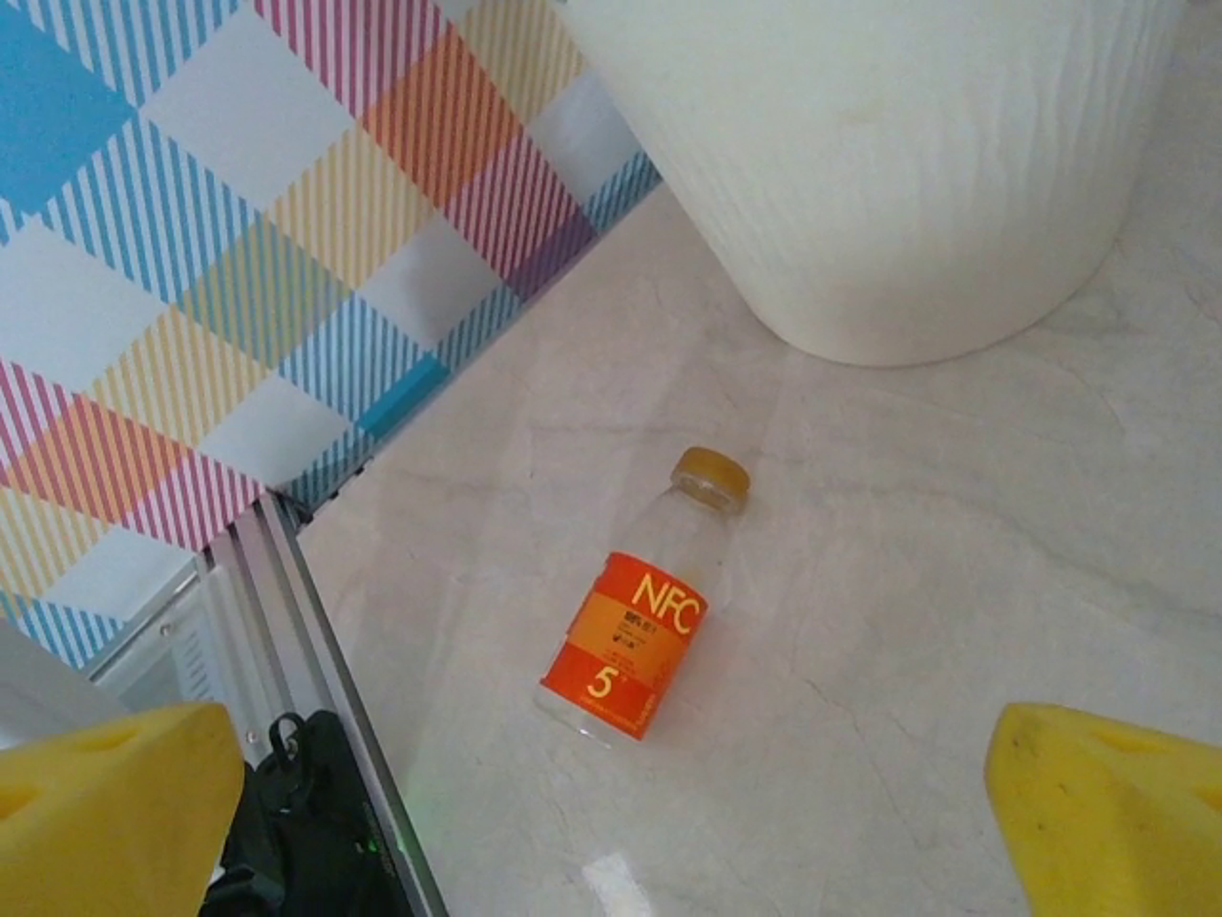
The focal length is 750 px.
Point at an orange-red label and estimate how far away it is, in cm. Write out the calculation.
Pixel: (638, 619)
Endpoints: (590, 711), (663, 572)
Apparent size = sqrt((663 - 590)^2 + (711 - 572)^2) = 157 px
Actual size ≈ 7.3 cm
Depth = focal length * actual size / apparent size = 750 * 7.3 / 157 = 34.9 cm
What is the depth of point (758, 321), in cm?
47.0
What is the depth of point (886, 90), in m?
0.241
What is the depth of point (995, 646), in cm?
33.5
